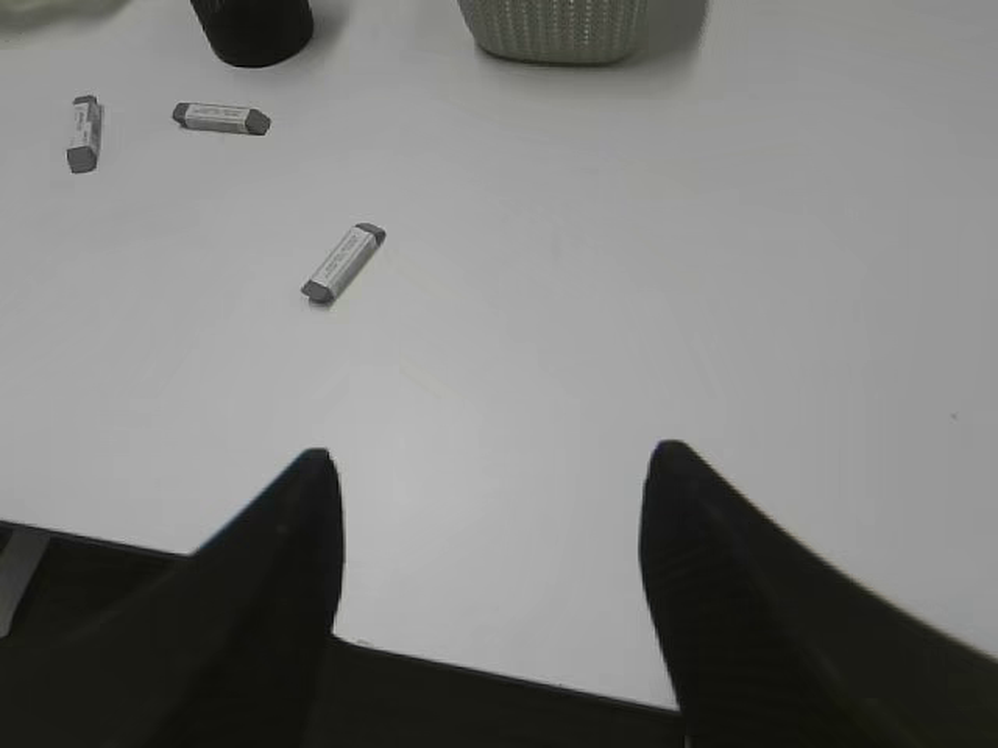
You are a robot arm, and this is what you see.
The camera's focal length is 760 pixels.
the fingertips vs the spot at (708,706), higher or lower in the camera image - Higher.
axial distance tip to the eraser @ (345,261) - 33.0cm.
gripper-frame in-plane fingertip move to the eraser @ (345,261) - 8.1cm left, 6.7cm down.
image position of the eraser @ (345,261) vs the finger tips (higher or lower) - Higher.
